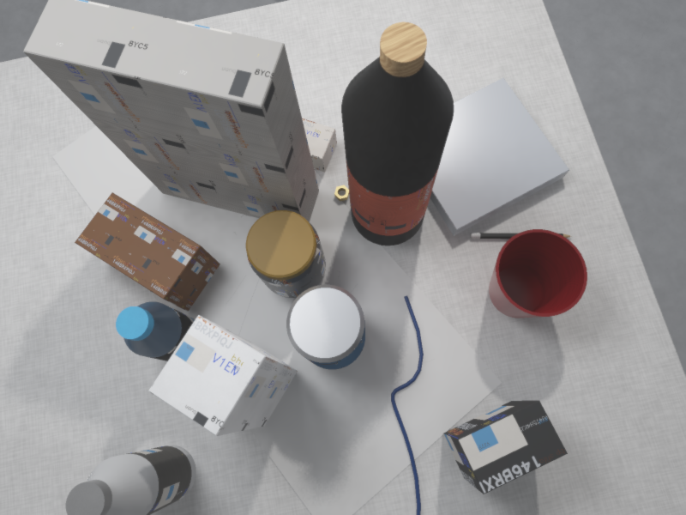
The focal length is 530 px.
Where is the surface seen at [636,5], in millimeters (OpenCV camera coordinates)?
(954, -818, 1734)

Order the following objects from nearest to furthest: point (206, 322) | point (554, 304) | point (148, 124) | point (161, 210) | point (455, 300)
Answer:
point (206, 322) → point (148, 124) → point (554, 304) → point (455, 300) → point (161, 210)

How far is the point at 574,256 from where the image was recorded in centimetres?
52.8

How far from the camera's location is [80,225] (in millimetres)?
657

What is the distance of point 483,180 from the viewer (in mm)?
622

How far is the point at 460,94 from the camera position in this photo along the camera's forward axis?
2.228 feet

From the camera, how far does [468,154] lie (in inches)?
24.86

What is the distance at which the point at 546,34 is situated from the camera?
0.70 meters

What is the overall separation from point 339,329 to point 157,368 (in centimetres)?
24.2

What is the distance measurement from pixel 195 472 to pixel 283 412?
0.11 metres

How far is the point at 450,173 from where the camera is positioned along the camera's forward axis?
2.055 ft

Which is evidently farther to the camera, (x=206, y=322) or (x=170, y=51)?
(x=206, y=322)

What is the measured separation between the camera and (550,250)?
0.55 metres

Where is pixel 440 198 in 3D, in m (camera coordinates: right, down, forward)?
(0.113, -0.068, 0.619)

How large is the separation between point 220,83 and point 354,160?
0.12 m

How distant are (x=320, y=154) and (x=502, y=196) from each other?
21.7cm

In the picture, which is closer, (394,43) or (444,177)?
(394,43)
